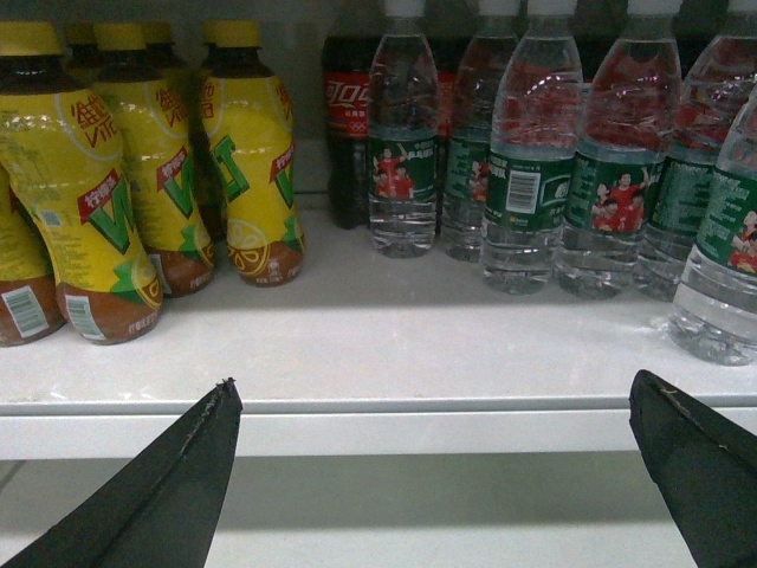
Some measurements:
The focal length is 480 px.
Q1. In the image from the wrist camera, what shift lines the gripper up on the bottle at pixel x=632, y=103?
[1] right by 6.3 in and up by 0.7 in
[2] left by 6.3 in and up by 0.7 in
A1. 1

Q2. How far must the end effector move forward until its tips are level with the bottle at pixel x=632, y=103?
[1] 10.8 in
[2] 16.8 in
[3] 6.9 in
A2. 1

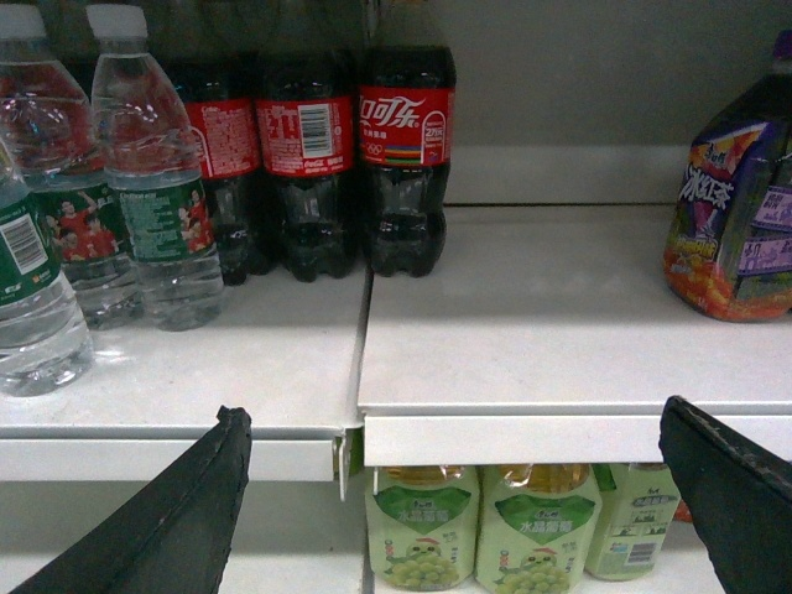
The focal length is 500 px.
Q3. How far must the end effector move forward until its tips are level with the bottle at pixel x=152, y=167?
[1] 4.9 in
[2] 9.7 in
A3. 2

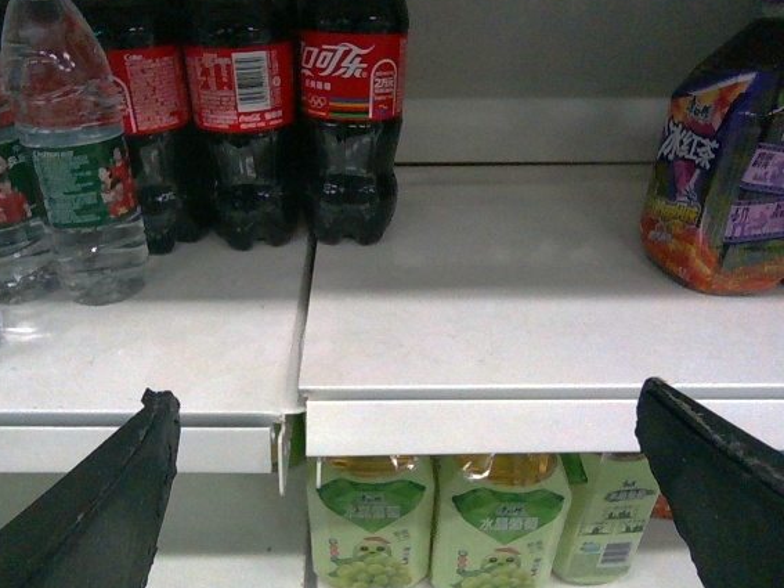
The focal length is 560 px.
Q4. How far must the end effector move forward until its tips are level with the bottle at pixel x=67, y=100?
[1] 4.8 in
[2] 6.9 in
[3] 9.8 in
[4] 14.0 in
A4. 3

